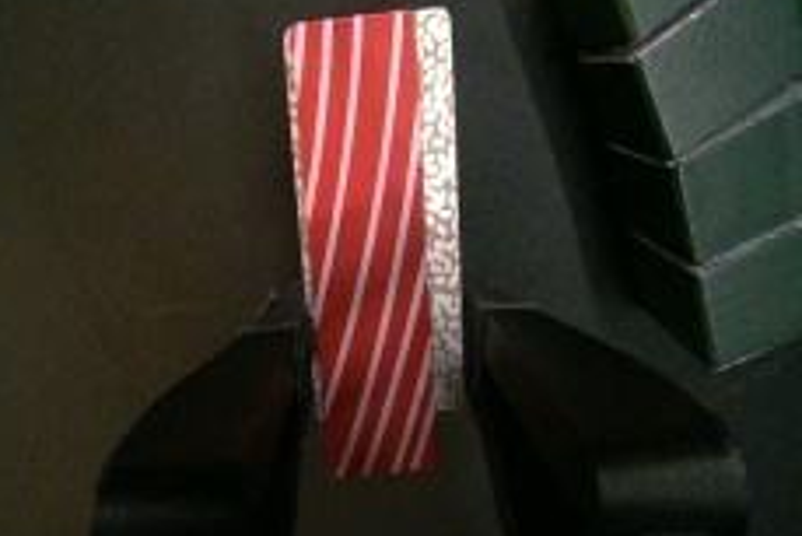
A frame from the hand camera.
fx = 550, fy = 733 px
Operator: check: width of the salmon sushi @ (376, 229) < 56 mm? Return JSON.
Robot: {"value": true}
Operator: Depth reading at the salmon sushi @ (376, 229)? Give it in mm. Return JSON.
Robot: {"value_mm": 116}
